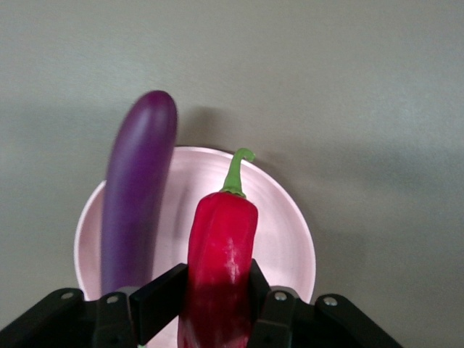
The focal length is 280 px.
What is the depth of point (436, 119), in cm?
21.8
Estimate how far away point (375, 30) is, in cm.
21.0
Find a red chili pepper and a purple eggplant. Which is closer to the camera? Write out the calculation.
Red chili pepper: at (214, 319), depth ≈ 12.5 cm
Purple eggplant: at (143, 145), depth ≈ 17.1 cm
Compare the depths: 12.5 < 17.1
Closer to the camera: red chili pepper
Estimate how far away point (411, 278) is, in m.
0.24
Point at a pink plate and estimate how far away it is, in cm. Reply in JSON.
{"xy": [284, 255], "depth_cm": 23.4}
